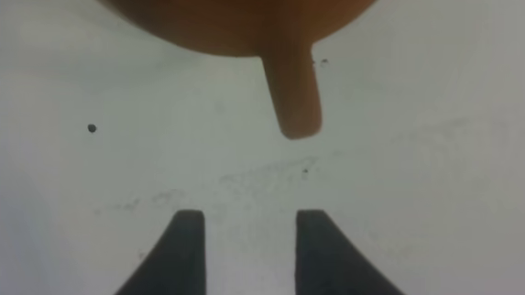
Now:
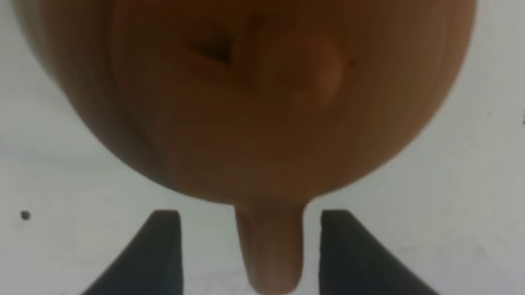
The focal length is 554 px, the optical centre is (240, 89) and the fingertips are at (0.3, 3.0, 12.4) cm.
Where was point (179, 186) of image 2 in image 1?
[196, 42]
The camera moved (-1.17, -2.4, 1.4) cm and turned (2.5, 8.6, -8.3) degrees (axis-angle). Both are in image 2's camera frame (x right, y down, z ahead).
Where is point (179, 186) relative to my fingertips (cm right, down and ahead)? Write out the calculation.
Match in image 1: (196, 42)
Lens distortion: small
With the camera's turn undone = (196, 42) rotated by (-2.5, -8.6, 8.3) degrees = (117, 53)
Disparity in y = 53 − 186 = -133 px
Pixels from centre = 53 − 89 = -36 px
Depth = (focal length × move down − pixels from centre × move ahead) / disparity = (554 × (-2.4) − (-36) × 1.4) / (-133) = (-1329.6 − (-50.4)) / (-133) = -1279.2 / (-133) = 9.6 cm
Right of the camera = (x − centre x) × depth / focal length = (179 − 240) × 9.6 / 554 = -1.1 cm
Down from the camera = (y − centre y) × depth / focal length = (186 − 89) × 9.6 / 554 = 1.7 cm
From the fingertips = (right, down, depth) − fingertips = (-1.1, 1.7, 9.6) − (0.3, 3.0, 12.4) = (-1.4, -1.3, -2.8) cm
Is that point where the fingertips would close? no
